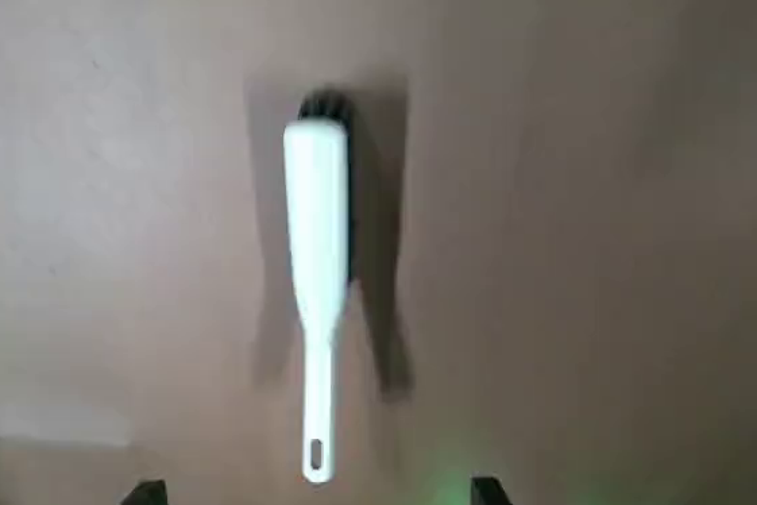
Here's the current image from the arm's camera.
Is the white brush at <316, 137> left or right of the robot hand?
left

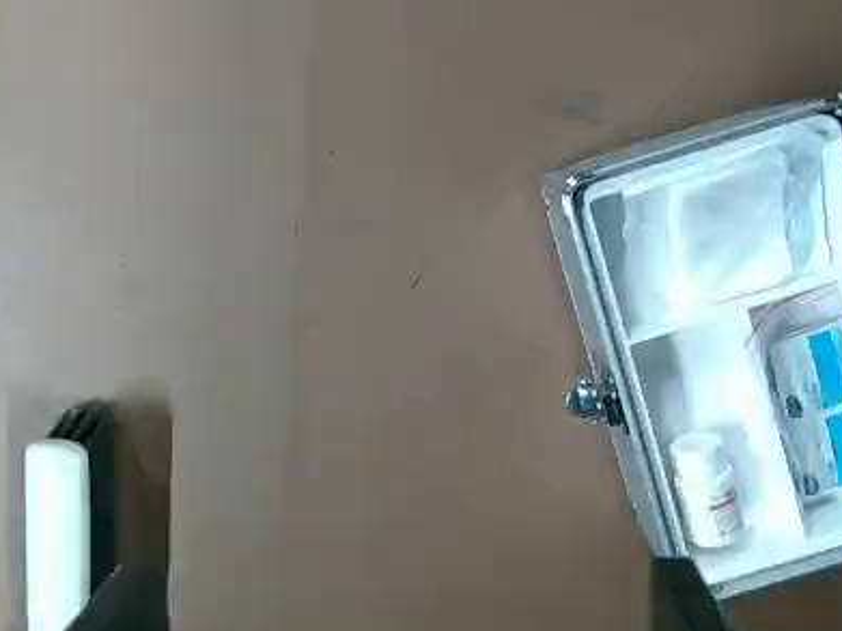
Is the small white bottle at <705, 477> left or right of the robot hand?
right

